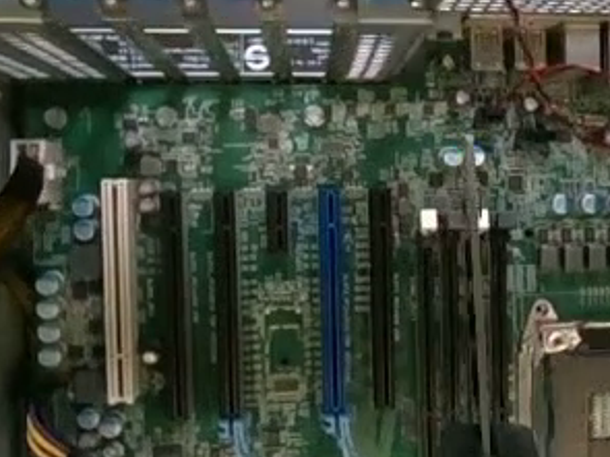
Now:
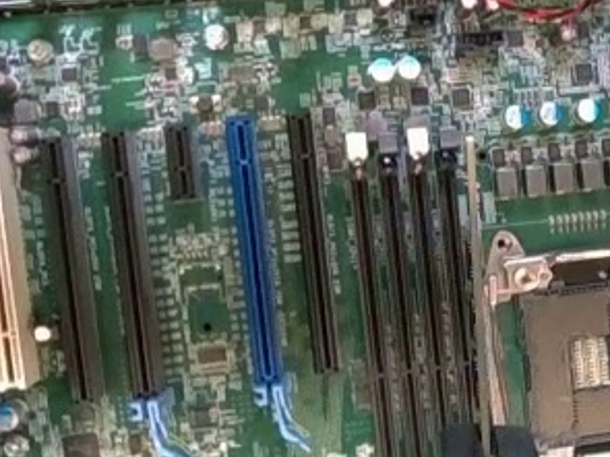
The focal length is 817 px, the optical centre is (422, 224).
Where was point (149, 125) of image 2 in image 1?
[251, 185]
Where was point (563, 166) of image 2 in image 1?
[596, 247]
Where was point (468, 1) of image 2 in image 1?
[529, 104]
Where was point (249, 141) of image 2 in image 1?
[337, 207]
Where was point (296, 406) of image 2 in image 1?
[355, 434]
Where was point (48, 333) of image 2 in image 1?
[156, 358]
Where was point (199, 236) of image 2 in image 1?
[284, 283]
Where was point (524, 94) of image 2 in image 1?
[568, 183]
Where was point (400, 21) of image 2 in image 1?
[469, 114]
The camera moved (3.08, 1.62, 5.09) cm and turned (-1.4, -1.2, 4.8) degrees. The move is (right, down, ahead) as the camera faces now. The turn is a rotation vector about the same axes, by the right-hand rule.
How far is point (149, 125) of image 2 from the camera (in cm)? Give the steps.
In image 1: (251, 185)
Lens distortion: small
Without the rotation = (251, 185) rotated by (1.4, 1.2, -4.8) degrees = (265, 179)
Disparity in x = 265 - 149 = 116 px
Pixels from centre = 265 - 422 = -157 px
Depth = (focal length * move right - pixels from centre * move ahead) / disparity = (817 * 3.08 - (-157) * 5.09) / 116 = (2516.36 - (-799.13)) / 116 = 3315.49 / 116 = 28.6 cm
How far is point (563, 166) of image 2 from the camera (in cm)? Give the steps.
In image 1: (596, 247)
Lens distortion: small
Without the rotation = (596, 247) rotated by (1.4, 1.2, -4.8) degrees = (614, 212)
Disparity in x = 614 - 563 = 51 px
Pixels from centre = 614 - 422 = 192 px
Depth = (focal length * move right - pixels from centre * move ahead) / disparity = (817 * 3.08 - 192 * 5.09) / 51 = (2516.36 - 977.28) / 51 = 1539.08 / 51 = 30.2 cm
